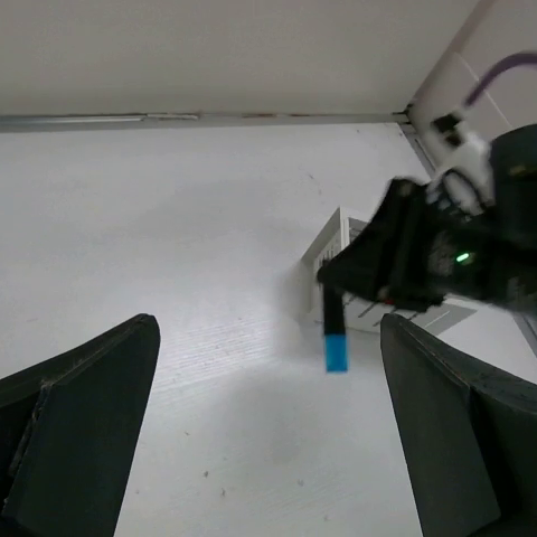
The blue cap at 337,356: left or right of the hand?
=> Confirmed: right.
